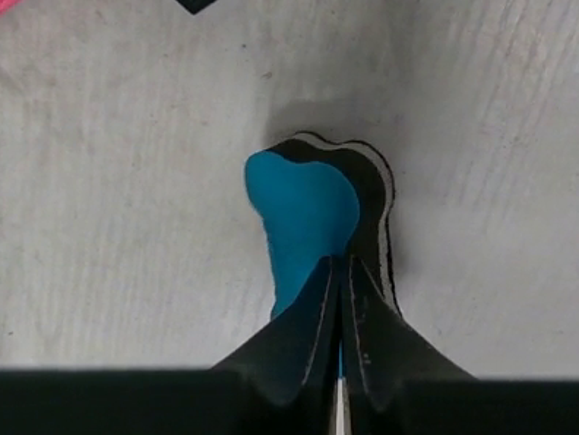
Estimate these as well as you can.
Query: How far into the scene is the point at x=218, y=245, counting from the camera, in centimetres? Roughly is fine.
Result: 20 centimetres
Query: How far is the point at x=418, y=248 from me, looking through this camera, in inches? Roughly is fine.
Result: 7 inches
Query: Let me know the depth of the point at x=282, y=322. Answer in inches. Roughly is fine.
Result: 4 inches
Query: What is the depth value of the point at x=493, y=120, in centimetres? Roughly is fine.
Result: 16 centimetres
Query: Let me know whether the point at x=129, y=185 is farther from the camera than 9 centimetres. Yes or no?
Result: yes
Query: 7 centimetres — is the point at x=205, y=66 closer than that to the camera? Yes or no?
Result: no
